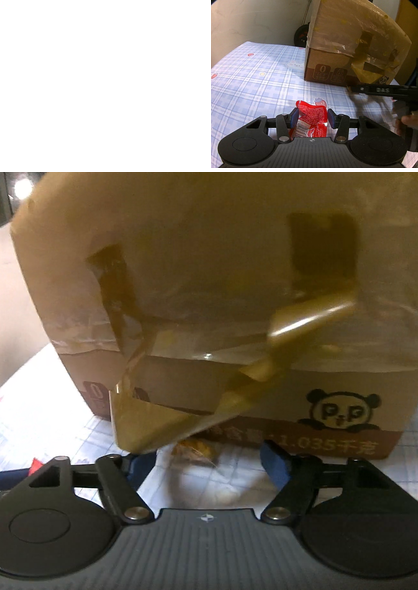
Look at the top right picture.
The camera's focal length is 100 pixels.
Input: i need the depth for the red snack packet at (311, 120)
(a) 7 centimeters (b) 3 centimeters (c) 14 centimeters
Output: c
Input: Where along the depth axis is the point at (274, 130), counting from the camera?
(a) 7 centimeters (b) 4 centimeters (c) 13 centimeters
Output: c
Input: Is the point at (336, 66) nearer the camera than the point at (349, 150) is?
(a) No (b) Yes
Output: a
